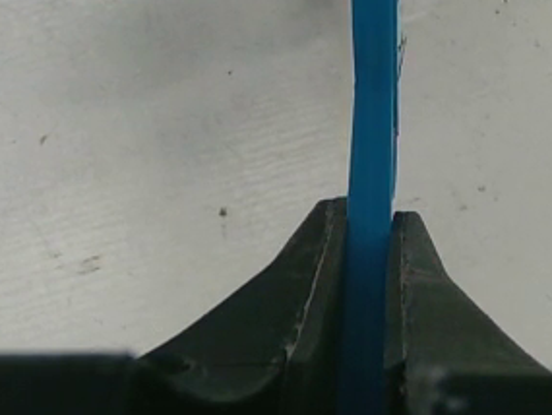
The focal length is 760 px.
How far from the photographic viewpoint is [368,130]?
12.9 cm

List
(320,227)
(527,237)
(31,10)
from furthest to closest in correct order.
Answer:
(527,237) → (31,10) → (320,227)

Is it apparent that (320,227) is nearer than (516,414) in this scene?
No

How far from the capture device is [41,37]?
0.278m

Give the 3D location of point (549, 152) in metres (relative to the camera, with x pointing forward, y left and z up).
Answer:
(0.314, -0.117, 0.023)

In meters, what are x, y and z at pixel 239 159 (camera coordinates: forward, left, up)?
(0.300, 0.013, 0.019)

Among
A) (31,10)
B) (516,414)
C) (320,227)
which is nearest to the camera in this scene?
(516,414)

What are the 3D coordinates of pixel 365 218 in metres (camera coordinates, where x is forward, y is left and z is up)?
(0.128, -0.015, -0.002)

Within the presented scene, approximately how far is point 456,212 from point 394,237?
0.202m

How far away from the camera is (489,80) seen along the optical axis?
301mm

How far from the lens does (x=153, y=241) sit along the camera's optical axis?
30.7cm

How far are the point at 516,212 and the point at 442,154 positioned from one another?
44mm

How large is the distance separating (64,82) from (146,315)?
0.314 ft

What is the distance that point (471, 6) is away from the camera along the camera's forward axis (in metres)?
0.291

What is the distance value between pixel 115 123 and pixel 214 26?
5.1 centimetres

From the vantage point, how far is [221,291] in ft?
1.038

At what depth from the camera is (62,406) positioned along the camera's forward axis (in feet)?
0.122

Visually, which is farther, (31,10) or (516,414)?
(31,10)

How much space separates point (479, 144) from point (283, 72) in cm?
8.7

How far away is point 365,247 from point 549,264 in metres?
0.236

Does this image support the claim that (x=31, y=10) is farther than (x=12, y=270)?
No

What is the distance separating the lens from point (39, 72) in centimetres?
28.2

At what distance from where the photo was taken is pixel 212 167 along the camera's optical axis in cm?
30.0
